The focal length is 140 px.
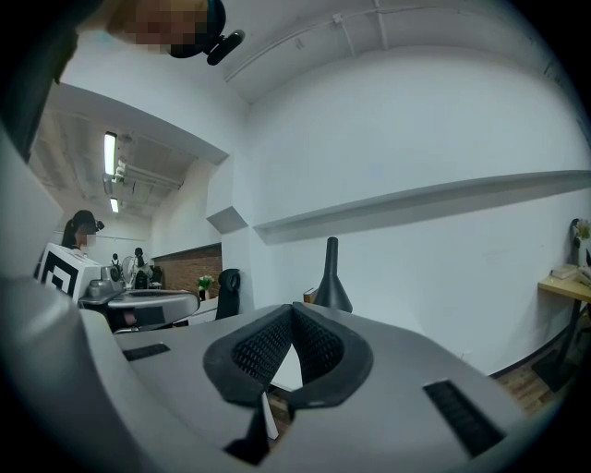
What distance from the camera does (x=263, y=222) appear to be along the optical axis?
1.034m

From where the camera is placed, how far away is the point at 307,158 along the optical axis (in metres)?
0.904

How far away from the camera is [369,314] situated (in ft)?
2.466

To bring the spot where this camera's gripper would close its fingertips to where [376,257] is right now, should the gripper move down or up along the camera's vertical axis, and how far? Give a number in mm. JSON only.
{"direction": "down", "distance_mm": 87}

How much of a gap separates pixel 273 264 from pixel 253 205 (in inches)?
20.33

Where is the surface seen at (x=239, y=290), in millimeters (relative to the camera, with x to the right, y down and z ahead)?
(-448, 455, 1047)

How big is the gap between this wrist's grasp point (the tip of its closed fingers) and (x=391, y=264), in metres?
0.865

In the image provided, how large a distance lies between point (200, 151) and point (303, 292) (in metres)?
1.466

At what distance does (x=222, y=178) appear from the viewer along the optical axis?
1.089m

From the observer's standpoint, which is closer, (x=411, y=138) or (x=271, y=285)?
(x=411, y=138)

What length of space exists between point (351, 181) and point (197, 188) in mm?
2238

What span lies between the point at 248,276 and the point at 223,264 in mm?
363

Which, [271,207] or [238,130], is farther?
[238,130]

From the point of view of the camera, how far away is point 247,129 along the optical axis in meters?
1.306

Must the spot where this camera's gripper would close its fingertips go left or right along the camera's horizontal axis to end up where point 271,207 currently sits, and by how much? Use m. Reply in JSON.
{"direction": "left", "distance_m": 0.170}

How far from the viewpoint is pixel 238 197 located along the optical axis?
1020 millimetres

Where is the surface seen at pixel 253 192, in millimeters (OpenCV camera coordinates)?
(-348, -352, 1123)

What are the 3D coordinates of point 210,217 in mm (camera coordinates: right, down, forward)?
(-747, -149, 1119)

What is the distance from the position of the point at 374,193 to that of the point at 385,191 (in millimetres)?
60

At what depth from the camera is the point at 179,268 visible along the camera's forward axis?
2.304 meters

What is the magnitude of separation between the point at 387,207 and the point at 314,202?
46.3 centimetres

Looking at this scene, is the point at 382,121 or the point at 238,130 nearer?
the point at 382,121

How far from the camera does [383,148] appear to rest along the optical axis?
2.167 feet

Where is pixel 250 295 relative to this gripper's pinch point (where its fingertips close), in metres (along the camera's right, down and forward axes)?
(-0.328, 0.407, 0.877)

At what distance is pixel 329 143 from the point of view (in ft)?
2.727

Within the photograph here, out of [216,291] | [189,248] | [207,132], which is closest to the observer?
[207,132]

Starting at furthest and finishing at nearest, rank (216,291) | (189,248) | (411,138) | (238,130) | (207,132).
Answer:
(189,248)
(216,291)
(238,130)
(207,132)
(411,138)
